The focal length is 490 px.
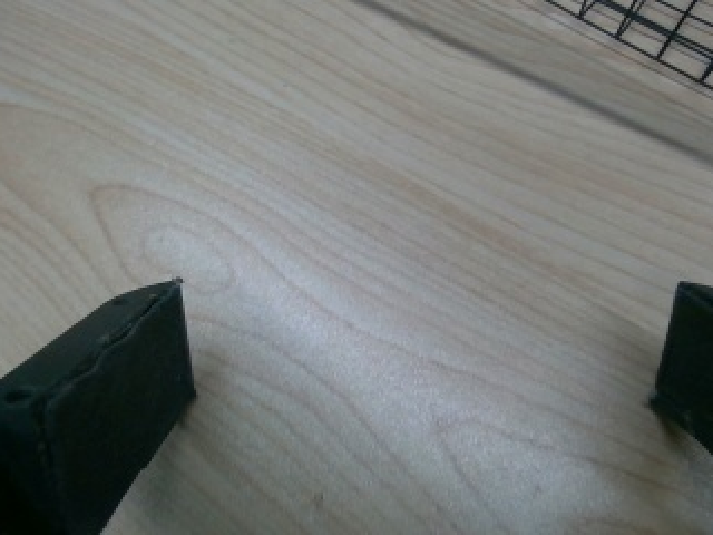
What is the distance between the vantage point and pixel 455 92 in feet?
0.426

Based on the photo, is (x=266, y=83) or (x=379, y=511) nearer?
(x=379, y=511)

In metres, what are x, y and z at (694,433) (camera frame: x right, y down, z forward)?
(0.060, 0.029, 0.082)

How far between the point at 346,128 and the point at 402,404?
0.071 meters

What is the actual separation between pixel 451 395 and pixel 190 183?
0.260ft

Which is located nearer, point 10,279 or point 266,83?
point 10,279

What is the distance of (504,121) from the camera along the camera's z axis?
124 millimetres

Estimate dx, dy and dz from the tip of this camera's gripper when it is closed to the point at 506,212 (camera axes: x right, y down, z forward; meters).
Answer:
(0.021, -0.019, 0.000)

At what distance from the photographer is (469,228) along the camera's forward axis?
0.111 metres

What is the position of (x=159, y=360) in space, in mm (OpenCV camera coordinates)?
(-30, 14, 75)

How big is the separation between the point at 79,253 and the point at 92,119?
0.041 m

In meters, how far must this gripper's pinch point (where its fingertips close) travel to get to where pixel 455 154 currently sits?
0.037

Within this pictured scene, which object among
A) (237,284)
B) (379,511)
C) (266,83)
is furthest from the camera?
(266,83)

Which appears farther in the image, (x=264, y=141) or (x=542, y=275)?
(x=264, y=141)

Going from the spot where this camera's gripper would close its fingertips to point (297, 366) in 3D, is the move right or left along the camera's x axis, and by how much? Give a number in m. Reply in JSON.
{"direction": "left", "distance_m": 0.026}

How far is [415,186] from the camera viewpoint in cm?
11.7

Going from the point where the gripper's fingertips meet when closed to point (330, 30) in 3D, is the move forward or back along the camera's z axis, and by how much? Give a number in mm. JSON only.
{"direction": "forward", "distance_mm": 31}

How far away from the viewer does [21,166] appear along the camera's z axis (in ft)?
0.412

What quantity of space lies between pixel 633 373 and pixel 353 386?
56 millimetres

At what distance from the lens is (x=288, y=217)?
115mm

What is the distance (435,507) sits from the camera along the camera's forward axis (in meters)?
0.086

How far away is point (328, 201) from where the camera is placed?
11.6cm

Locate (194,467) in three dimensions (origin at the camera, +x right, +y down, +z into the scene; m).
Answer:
(-0.030, 0.037, 0.091)

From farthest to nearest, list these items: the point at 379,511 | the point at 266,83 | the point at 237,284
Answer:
the point at 266,83, the point at 237,284, the point at 379,511

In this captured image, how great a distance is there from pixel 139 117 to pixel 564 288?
0.379 feet

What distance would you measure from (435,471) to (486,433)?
0.040ft

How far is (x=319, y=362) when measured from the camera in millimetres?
99
